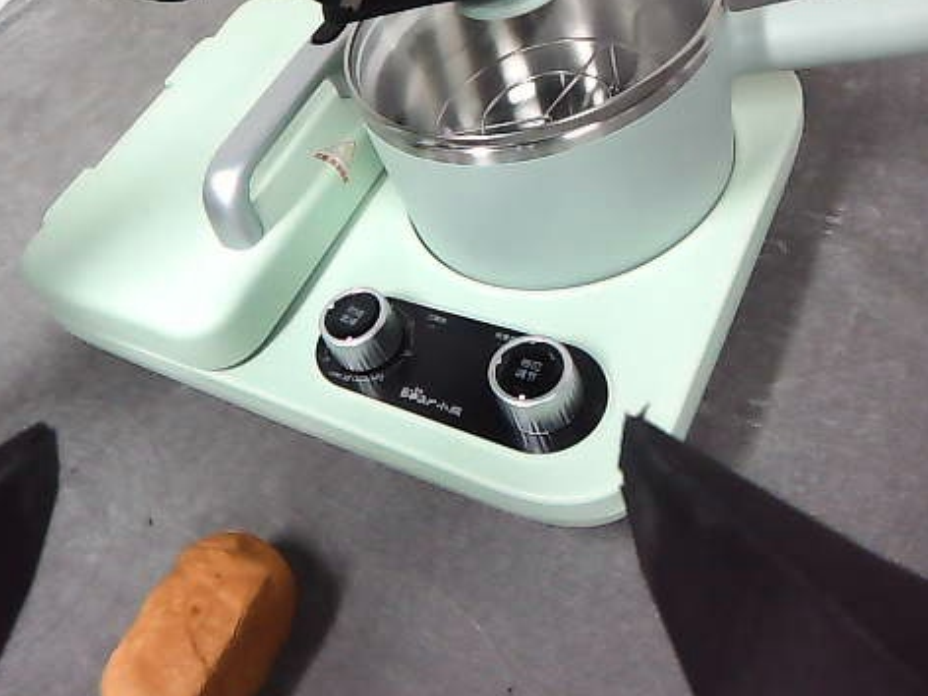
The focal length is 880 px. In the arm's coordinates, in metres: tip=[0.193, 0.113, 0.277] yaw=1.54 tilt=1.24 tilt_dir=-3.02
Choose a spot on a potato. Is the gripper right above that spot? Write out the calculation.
Potato: at (201, 626)
Spot straight below the gripper: below the picture
Offset right in the picture ≈ -0.146 m
Offset up in the picture ≈ 0.086 m
Picture right, in the arm's axes = (cos(yaw), sin(yaw)) = (cos(1.54), sin(1.54)) = (0.031, 1.000)
Picture up, in the arm's axes = (-sin(yaw), cos(yaw)) = (-1.000, 0.031)
Move = offset right * picture right + offset up * picture up = -0.146 * (0.031, 1.000) + 0.086 * (-1.000, 0.031) = (-0.091, -0.143) m
Target = tip + move = (0.193, 0.113) + (-0.091, -0.143) = (0.102, -0.030) m
Length of the move = sqrt((-0.091)^2 + (-0.143)^2) = 0.169 m
Lined up (within 0.02 m)? 0.169 >= 0.02, so no
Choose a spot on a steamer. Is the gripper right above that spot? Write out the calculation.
Steamer: at (561, 191)
Spot straight below the gripper: below the picture
Offset right in the picture ≈ 0.034 m
Offset up in the picture ≈ 0.194 m
Picture right, in the arm's axes = (cos(yaw), sin(yaw)) = (cos(1.54), sin(1.54)) = (0.031, 1.000)
Picture up, in the arm's axes = (-sin(yaw), cos(yaw)) = (-1.000, 0.031)
Move = offset right * picture right + offset up * picture up = 0.034 * (0.031, 1.000) + 0.194 * (-1.000, 0.031) = (-0.193, 0.040) m
Target = tip + move = (0.193, 0.113) + (-0.193, 0.040) = (0.000, 0.153) m
Length of the move = sqrt((-0.193)^2 + 0.040^2) = 0.197 m
Lined up (within 0.02 m)? 0.197 >= 0.02, so no
